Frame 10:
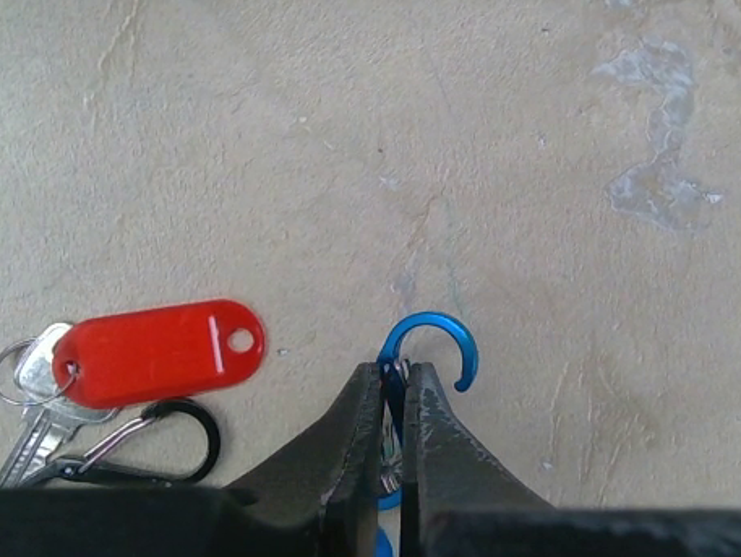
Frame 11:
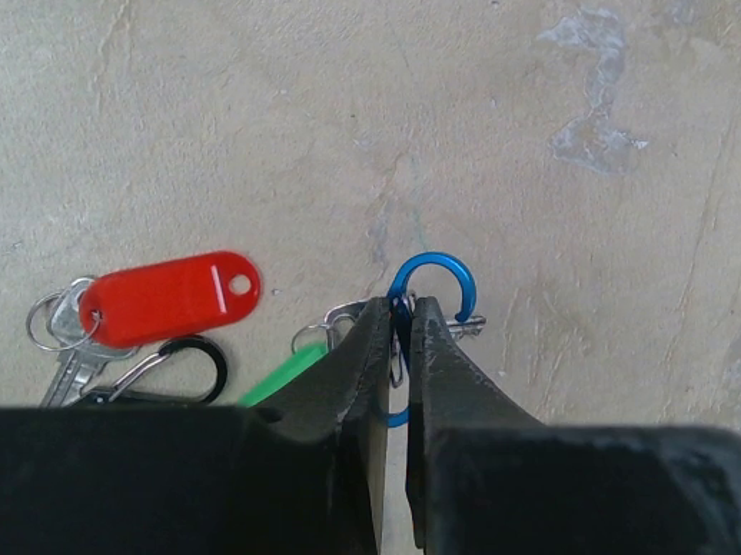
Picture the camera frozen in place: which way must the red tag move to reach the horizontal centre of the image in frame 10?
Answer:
right
